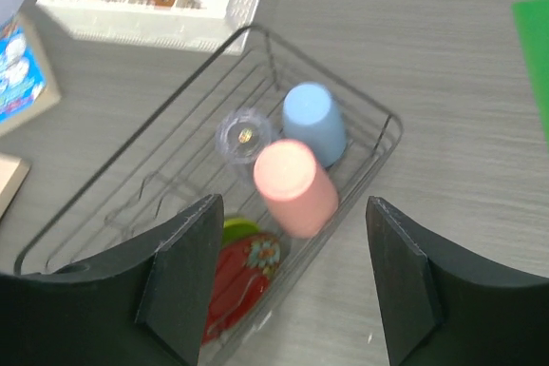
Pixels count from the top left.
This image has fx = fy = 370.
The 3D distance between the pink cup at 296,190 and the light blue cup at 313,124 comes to 3.3 inches.
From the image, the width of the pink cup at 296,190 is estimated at 2.6 inches.
